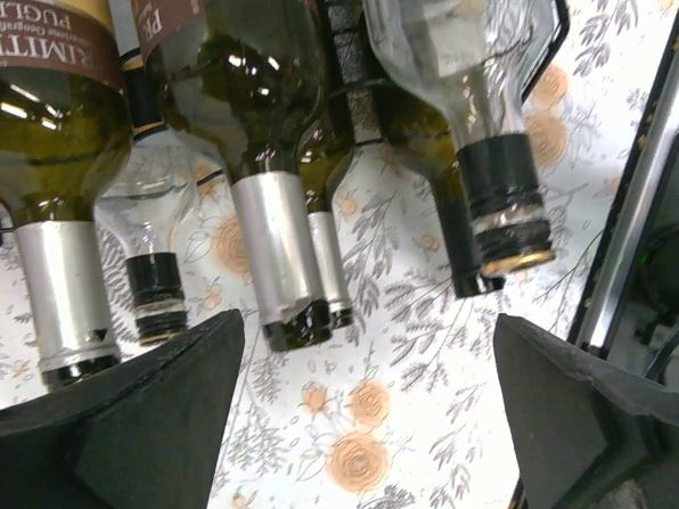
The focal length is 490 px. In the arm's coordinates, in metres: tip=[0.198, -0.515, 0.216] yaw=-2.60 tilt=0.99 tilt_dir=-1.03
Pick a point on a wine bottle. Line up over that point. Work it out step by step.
Wine bottle: at (16, 59)
Going straight down, the gripper lands at: (371, 336)
Error right in the image ≈ -0.130 m
Error up in the image ≈ 0.100 m
Image right, in the arm's axes = (cos(yaw), sin(yaw)) = (cos(-2.60), sin(-2.60)) = (-0.857, -0.516)
Image up, in the arm's axes = (-sin(yaw), cos(yaw)) = (0.516, -0.857)
Move = error right × image right + error up × image up = -0.130 × (-0.857, -0.516) + 0.100 × (0.516, -0.857) = (0.163, -0.019) m
New position = tip + move = (0.198, -0.515) + (0.163, -0.019) = (0.361, -0.534) m
Distance to move = √(0.163² + (-0.019)²) = 0.164 m
Lined up to begin with (within 0.02 m)? 0.164 ≥ 0.02, so no
